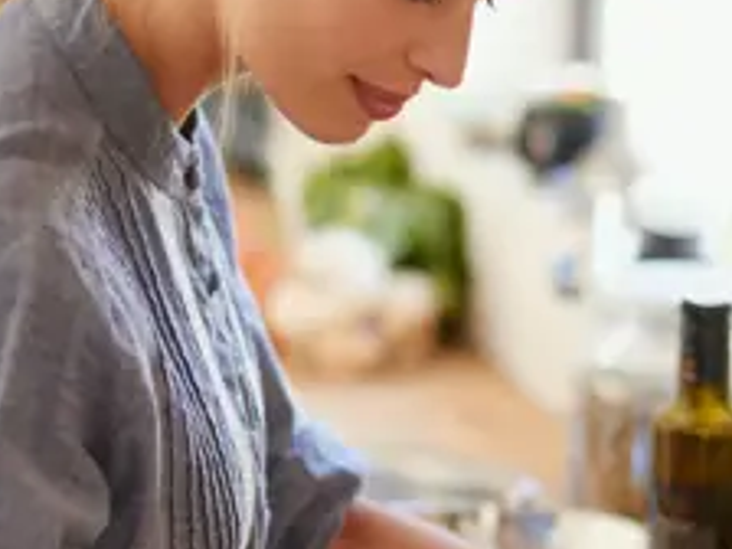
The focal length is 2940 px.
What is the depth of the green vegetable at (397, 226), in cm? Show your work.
Edge pixels: (305, 179), (469, 323)
Actual span ≈ 23.6 cm
Span in the image = √((469 − 305)² + (323 − 179)²) = 218 px
Distance = focal length × actual span / span in the image = 2940 × 23.6 / 218 = 318.3 cm
